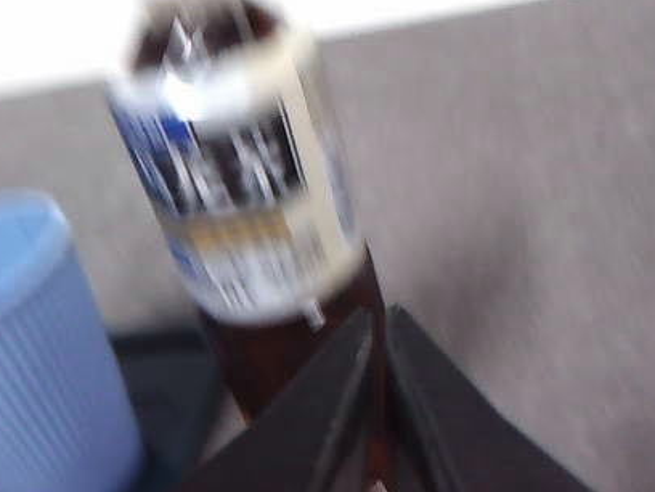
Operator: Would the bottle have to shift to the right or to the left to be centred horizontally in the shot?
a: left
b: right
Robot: b: right
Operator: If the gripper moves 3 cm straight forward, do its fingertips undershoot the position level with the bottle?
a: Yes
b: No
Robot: a: Yes
